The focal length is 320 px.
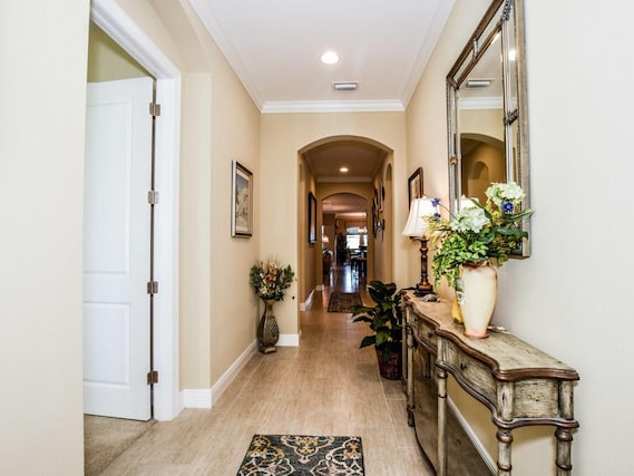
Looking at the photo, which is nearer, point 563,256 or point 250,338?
point 563,256

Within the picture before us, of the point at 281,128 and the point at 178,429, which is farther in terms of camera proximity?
the point at 281,128

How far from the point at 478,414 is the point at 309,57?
3.13m

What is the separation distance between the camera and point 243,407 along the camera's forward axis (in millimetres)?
2541

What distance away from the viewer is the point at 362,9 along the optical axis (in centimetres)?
236

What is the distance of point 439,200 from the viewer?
91.5 inches

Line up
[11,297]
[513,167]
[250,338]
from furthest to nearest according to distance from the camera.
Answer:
[250,338] → [513,167] → [11,297]

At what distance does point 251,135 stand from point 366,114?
1426mm

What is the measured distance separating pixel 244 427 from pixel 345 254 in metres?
16.6

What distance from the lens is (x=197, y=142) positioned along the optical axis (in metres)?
2.58

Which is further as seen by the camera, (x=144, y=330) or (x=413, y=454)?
(x=144, y=330)

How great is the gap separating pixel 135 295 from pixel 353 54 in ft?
8.90

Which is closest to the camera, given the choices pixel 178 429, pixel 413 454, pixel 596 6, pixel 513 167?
pixel 596 6

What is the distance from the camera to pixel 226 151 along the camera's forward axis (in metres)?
2.94

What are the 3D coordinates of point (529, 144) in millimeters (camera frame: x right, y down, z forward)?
(885, -389, 1291)

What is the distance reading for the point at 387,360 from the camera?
2973mm

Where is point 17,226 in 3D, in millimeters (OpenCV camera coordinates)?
(-1016, -38, 1143)

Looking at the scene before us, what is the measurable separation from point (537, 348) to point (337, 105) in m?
3.45

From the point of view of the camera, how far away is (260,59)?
121 inches

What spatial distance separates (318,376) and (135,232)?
79.6 inches

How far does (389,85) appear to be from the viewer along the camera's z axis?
11.4 feet

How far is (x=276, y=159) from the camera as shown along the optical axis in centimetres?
403

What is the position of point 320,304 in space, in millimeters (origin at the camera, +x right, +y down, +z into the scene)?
(84, 1432, 6887)
